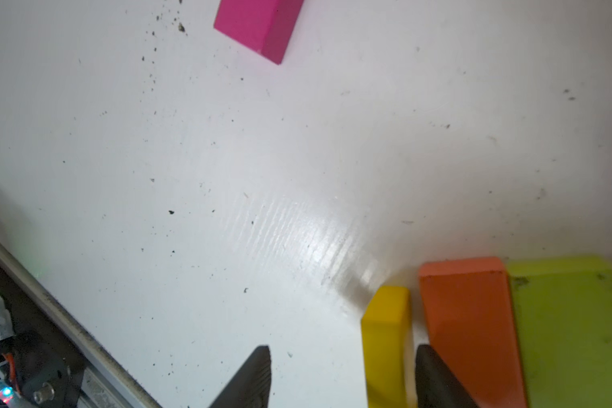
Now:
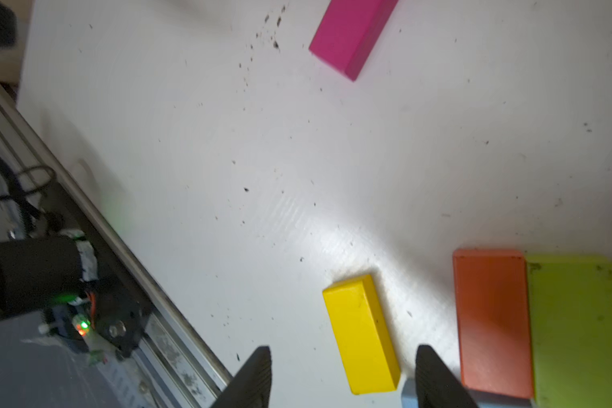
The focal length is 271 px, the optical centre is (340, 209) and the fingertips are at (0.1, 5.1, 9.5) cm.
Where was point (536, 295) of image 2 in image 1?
[525, 317]
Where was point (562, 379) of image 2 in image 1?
out of view
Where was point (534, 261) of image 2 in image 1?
[518, 275]
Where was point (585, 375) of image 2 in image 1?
out of view
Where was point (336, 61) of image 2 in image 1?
[250, 39]
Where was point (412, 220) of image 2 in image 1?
[368, 232]
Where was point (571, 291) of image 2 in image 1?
[568, 308]
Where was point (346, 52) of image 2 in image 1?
[260, 26]
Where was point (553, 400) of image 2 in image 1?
out of view
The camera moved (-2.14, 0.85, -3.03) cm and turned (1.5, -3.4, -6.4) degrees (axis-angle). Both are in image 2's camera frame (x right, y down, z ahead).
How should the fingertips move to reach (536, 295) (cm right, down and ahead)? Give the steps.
In image 1: (525, 317)
Lens distortion: small
Corrected for the turn = (525, 317) rotated by (-1.5, 3.4, 6.4) degrees = (537, 352)
Parallax in y = 352 - 295 = 57 px
Pixels from centre = 352 - 209 = 143 px
Depth = (focal length * move down - pixels from centre * move ahead) / parallax = (271 * 0.85 - 143 * (-3.03)) / 57 = (230.35 - (-433.29)) / 57 = 663.64 / 57 = 11.6 cm
Right of the camera ≈ 8.4 cm
Down from the camera ≈ 3.4 cm
From the fingertips = (right, down, depth) - fingertips = (8.4, 3.4, 11.6) - (0.1, 5.1, 9.5) = (8.3, -1.7, 2.1) cm
Is that point where the fingertips would close? no
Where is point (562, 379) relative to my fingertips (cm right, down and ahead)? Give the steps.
In image 1: out of view, so can't triangulate
Estimated depth ≈ 11.4 cm
Right of the camera ≈ 9.4 cm
Down from the camera ≈ 6.7 cm
From the fingertips = (right, down, depth) - fingertips = (9.4, 6.7, 11.4) - (0.1, 5.1, 9.5) = (9.3, 1.6, 1.9) cm
Is that point where the fingertips would close? no
